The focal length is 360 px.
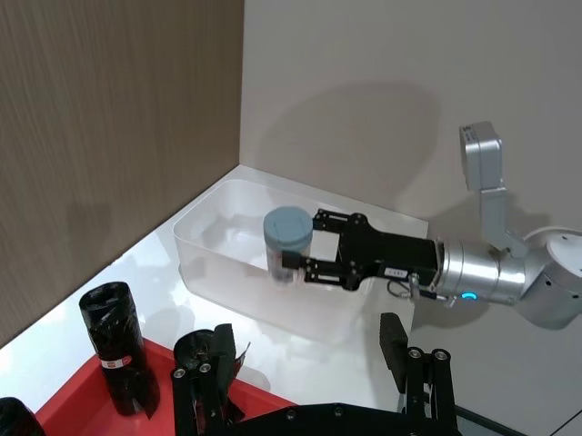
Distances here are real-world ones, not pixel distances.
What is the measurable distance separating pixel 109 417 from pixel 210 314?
0.182 meters

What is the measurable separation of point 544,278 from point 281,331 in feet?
1.119

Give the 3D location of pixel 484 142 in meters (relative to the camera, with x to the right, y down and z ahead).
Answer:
(0.140, -0.051, 0.259)

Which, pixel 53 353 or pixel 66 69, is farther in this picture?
pixel 53 353

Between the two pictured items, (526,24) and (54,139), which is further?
(526,24)

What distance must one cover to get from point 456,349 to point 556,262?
76.5 cm

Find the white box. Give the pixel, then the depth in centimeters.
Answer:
(228, 282), 51.5 centimeters

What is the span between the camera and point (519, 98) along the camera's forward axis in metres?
0.623

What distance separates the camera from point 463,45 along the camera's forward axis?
0.618 m

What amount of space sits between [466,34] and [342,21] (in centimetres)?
22.2

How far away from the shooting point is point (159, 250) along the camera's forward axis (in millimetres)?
651

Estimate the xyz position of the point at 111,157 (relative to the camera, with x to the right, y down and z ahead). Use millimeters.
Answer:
(-273, -83, 538)

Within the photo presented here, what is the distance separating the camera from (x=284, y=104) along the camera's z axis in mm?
806

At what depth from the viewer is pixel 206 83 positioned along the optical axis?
70.0cm

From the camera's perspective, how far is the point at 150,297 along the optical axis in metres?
0.562

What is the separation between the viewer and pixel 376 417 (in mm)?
128

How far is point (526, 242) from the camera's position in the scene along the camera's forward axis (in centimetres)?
31.8

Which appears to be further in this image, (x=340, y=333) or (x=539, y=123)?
(x=539, y=123)
